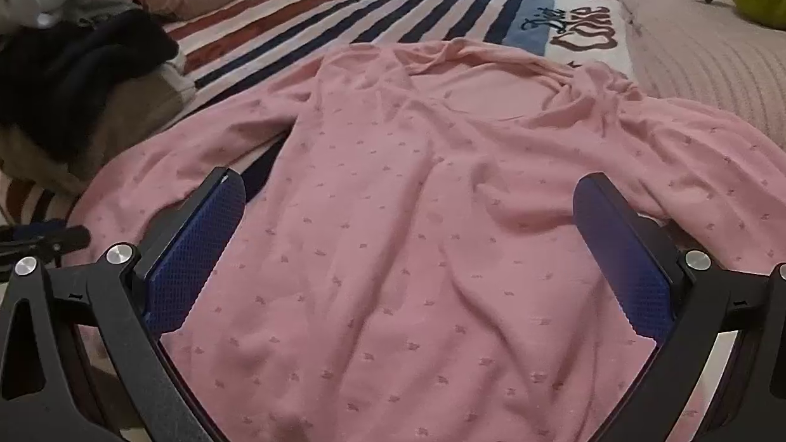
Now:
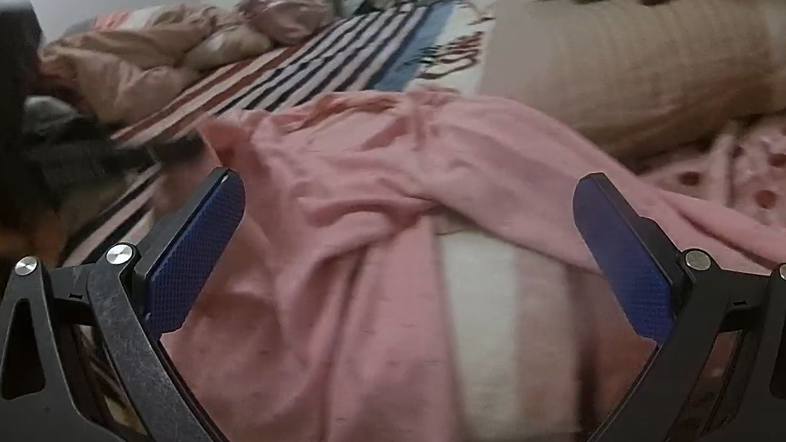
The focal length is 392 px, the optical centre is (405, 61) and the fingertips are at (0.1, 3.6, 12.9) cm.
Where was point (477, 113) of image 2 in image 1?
[702, 124]
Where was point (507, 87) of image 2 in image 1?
[728, 102]
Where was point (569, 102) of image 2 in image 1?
out of view
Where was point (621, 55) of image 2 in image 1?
out of view
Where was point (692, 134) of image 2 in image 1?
out of view
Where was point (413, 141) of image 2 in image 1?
[597, 130]
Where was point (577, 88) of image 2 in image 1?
out of view
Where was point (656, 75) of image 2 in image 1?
out of view
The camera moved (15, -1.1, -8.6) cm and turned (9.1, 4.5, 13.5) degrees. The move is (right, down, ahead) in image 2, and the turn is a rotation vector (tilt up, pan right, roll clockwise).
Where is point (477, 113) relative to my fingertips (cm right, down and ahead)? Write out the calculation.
Same point in image 1: (702, 124)
Lens distortion: too large to triangulate
Estimated depth ≈ 31.5 cm
Right of the camera = (x - centre x) × depth / focal length = (477 - 405) × 31.5 / 392 = 5.8 cm
Down from the camera = (y - centre y) × depth / focal length = (113 - 61) × 31.5 / 392 = 4.2 cm
From the fingertips = (right, down, depth) - fingertips = (5.8, 4.2, 31.5) - (0.1, 3.6, 12.9) = (5.7, 0.6, 18.6) cm
Between the fingers? no
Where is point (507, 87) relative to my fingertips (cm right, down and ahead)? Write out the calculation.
Same point in image 1: (728, 102)
Lens distortion: too large to triangulate
Estimated depth ≈ 31.6 cm
Right of the camera ≈ 8.4 cm
Down from the camera ≈ 2.2 cm
From the fingertips = (right, down, depth) - fingertips = (8.4, 2.2, 31.6) - (0.1, 3.6, 12.9) = (8.3, -1.4, 18.7) cm
Between the fingers? no
